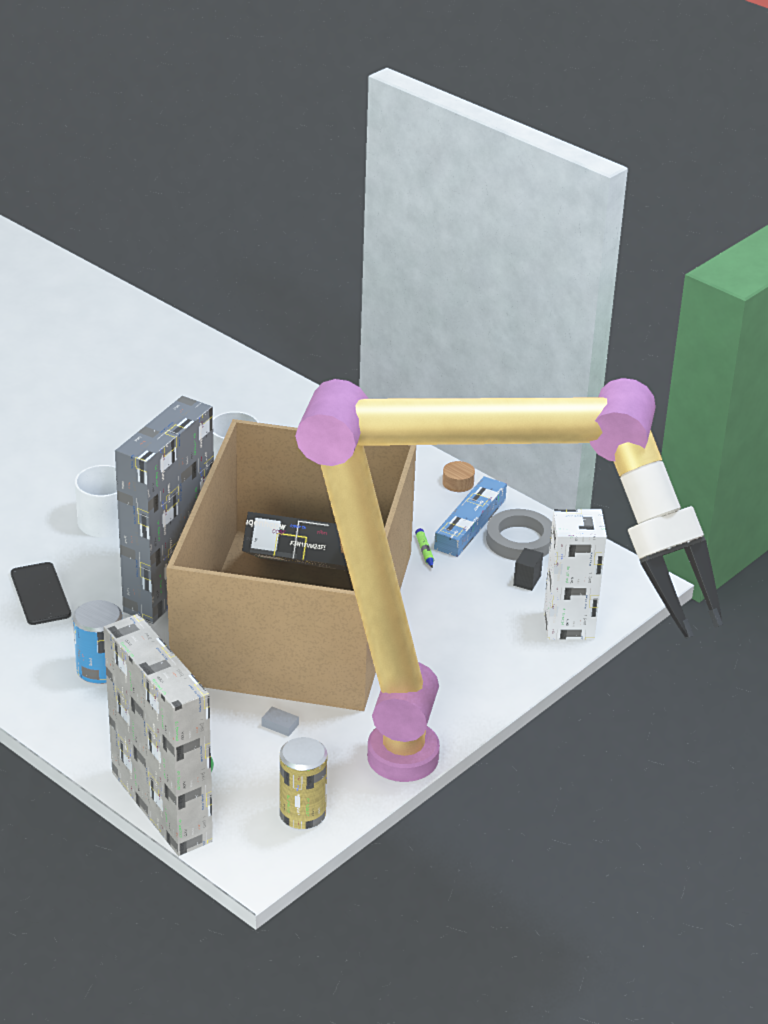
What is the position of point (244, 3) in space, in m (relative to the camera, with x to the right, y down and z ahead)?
(-0.493, -1.799, 7.569)

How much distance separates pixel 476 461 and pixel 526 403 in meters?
2.195

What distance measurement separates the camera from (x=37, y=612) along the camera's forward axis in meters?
3.360

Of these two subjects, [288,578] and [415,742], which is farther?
[288,578]

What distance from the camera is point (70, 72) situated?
23.188ft

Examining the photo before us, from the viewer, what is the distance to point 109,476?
3.568m

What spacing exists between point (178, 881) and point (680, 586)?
125.8 cm

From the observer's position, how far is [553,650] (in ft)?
10.953

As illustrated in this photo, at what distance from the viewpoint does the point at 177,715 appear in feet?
9.203

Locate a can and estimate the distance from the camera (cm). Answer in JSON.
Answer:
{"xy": [92, 638], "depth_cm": 318.2}

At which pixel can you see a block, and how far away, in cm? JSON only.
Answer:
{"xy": [280, 721], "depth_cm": 316.1}

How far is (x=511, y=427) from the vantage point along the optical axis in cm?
283.5

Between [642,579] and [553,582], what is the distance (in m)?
0.256

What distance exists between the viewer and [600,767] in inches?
175.15

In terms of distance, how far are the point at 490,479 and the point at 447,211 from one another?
4.152 ft

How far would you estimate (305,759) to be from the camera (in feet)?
9.656

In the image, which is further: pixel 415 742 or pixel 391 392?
pixel 391 392

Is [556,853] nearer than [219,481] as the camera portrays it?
No

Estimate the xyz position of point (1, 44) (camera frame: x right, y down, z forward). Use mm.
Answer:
(-1292, -1579, 7227)
